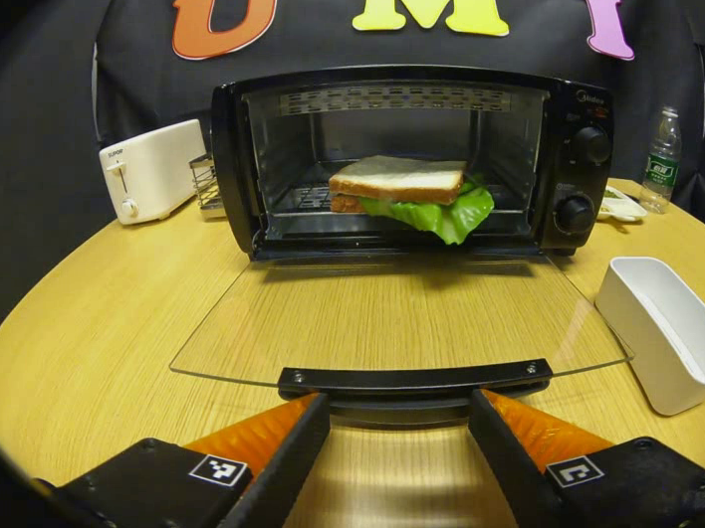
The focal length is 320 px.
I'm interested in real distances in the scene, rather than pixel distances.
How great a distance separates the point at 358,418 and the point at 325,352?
0.215 ft

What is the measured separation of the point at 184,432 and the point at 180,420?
0.011 metres

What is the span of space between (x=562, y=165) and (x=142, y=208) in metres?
0.529

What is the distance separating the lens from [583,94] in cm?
15.7

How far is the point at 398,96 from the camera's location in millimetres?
208

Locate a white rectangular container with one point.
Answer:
(668, 332)

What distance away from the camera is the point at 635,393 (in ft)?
0.400

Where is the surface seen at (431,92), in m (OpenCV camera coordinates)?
(0.054, -0.146, 0.201)

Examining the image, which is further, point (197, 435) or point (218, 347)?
point (218, 347)

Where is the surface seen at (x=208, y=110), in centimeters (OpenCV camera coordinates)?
(-31.5, -35.5, 54.3)

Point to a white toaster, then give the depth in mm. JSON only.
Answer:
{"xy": [152, 169], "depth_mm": 382}

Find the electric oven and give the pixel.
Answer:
(409, 159)

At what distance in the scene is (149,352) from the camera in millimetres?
208

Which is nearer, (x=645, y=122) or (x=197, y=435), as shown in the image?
(x=197, y=435)

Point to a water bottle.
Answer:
(661, 157)

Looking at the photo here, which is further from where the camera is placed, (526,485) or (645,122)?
(645,122)

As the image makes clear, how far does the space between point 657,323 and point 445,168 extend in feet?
0.719

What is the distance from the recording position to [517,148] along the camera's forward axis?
9.60 inches

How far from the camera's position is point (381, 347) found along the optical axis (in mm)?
198

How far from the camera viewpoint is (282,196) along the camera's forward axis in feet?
0.998

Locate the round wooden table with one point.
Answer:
(101,343)

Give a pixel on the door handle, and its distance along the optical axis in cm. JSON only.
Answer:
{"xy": [414, 380], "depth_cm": 13.6}

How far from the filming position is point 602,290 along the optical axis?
18.4 cm
